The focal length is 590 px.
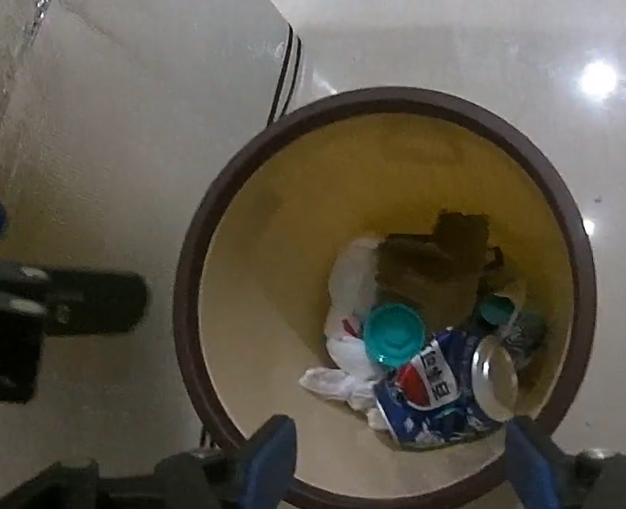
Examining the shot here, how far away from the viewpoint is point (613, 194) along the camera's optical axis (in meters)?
0.52

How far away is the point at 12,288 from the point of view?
0.408ft

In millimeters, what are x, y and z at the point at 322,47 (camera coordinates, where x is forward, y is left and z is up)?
(674, -6, 248)

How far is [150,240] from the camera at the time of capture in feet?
1.61

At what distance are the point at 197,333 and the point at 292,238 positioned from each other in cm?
12.4

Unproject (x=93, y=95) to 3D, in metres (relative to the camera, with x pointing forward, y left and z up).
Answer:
(0.388, 0.159, 0.113)

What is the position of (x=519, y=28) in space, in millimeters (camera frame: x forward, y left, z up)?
(587, -220, 254)

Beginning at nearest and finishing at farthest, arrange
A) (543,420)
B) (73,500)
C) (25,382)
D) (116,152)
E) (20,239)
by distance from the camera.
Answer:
(73,500) < (25,382) < (543,420) < (20,239) < (116,152)

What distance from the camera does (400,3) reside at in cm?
64.8

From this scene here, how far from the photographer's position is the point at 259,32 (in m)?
0.59

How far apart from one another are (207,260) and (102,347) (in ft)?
0.49

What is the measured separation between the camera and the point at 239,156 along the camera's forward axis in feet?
1.21

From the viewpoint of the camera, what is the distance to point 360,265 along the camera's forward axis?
0.49m

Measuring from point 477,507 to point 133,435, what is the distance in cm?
33.1

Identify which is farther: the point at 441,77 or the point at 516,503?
the point at 441,77

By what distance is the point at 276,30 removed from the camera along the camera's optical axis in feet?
2.06

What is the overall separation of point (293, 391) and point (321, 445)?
5.1 centimetres

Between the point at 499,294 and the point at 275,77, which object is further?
the point at 275,77

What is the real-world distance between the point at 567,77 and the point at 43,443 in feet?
1.95

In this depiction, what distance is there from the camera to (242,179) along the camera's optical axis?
37.5 cm

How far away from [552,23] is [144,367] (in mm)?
549

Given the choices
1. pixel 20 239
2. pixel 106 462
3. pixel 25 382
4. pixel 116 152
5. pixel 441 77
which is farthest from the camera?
pixel 441 77

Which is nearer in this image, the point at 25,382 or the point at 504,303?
the point at 25,382
